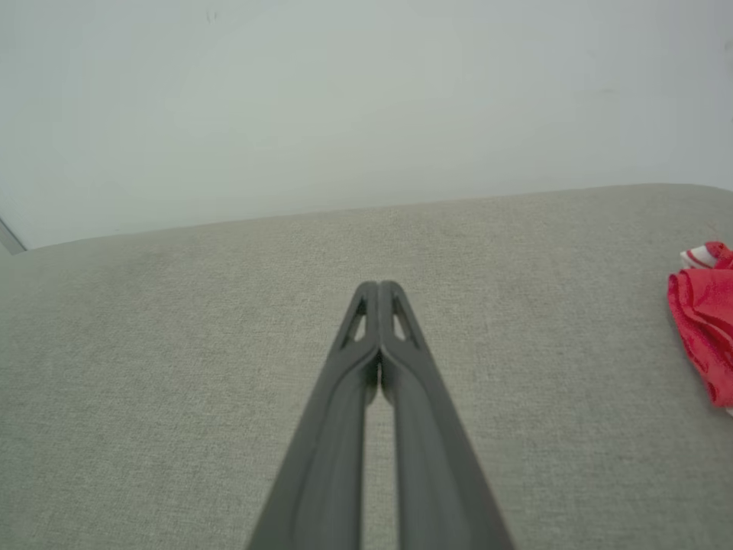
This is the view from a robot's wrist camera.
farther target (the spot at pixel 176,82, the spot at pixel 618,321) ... the spot at pixel 176,82
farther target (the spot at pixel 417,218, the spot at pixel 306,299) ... the spot at pixel 417,218
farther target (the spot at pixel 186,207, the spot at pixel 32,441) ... the spot at pixel 186,207
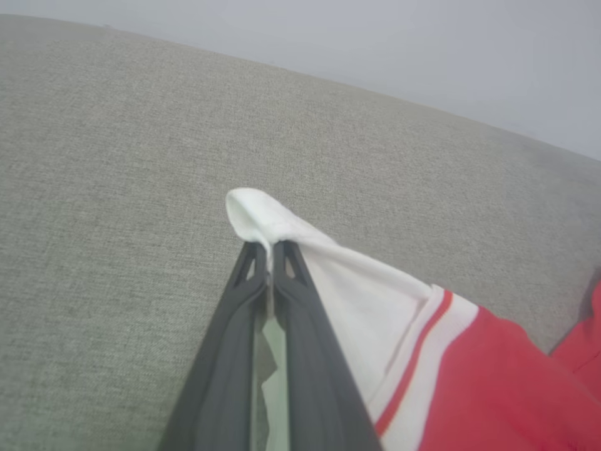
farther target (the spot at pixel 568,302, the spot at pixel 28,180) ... the spot at pixel 568,302
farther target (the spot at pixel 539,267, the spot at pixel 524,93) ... the spot at pixel 524,93
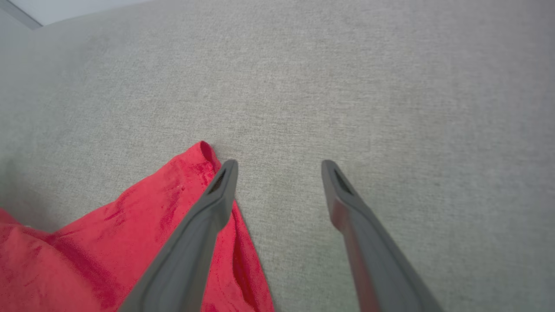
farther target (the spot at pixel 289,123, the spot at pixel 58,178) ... the spot at pixel 58,178
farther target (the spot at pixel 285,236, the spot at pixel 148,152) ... the spot at pixel 148,152
